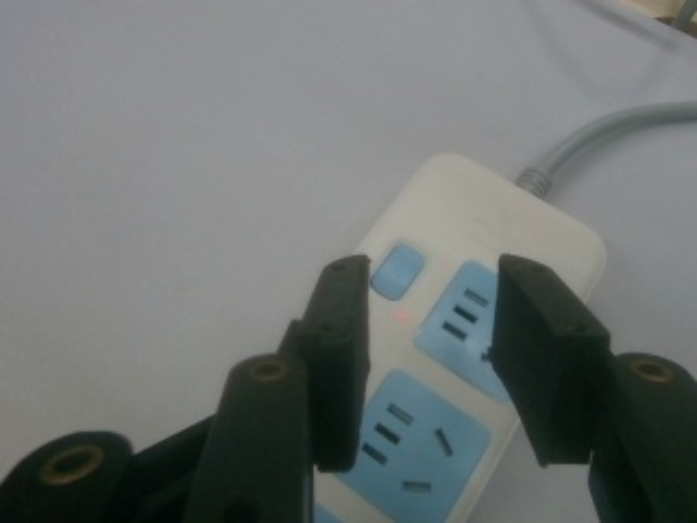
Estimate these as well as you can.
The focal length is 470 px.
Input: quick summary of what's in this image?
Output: A dark gripper is positioned over a power strip lying on a plain pale surface.
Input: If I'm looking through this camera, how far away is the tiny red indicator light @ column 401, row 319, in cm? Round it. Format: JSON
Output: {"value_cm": 14}
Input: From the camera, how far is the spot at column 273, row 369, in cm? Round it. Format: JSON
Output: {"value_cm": 7}
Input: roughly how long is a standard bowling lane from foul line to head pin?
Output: It's about 18.3 m (60 ft) from the foul line to the head pin.
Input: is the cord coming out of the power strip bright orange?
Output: No, it's grey.
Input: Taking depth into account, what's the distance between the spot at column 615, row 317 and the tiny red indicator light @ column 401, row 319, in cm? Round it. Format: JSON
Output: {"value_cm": 9}
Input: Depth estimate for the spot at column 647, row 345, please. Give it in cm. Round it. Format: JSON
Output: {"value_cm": 16}
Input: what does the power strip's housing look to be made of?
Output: Hard plastic.
